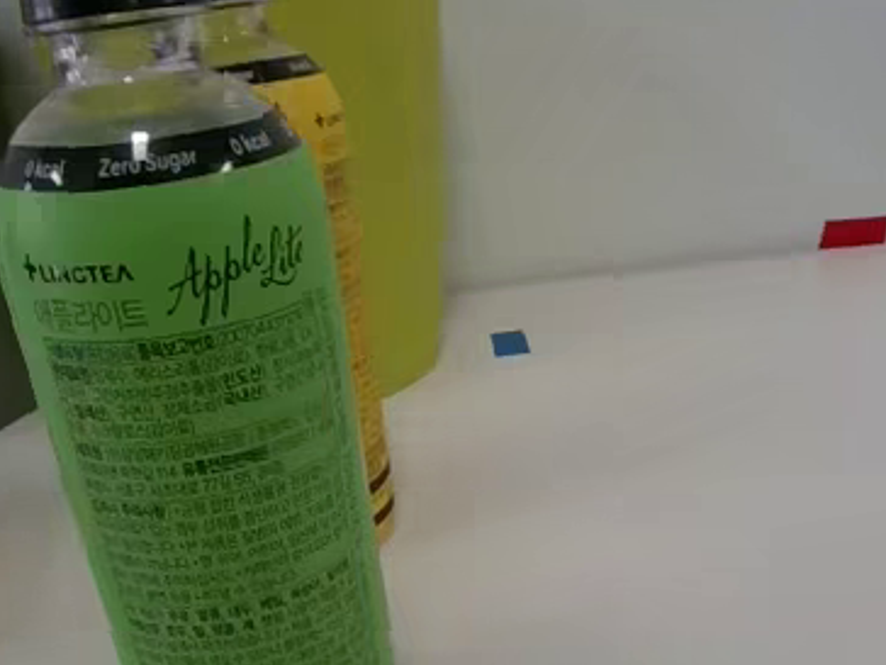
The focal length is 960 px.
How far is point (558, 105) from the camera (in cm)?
56.1
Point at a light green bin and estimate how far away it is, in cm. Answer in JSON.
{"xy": [383, 62], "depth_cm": 41.0}
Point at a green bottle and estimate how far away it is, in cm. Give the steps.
Position in the image: (200, 405)
Opposite edges: (35, 389), (347, 337)
Size in the image = √((347 - 35)² + (389 - 337)²) = 316 px
Actual size ≈ 5.9 cm
Depth = focal length · actual size / size in the image = 960 · 5.9 / 316 = 17.9 cm
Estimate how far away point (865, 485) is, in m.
0.357
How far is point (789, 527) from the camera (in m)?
0.339
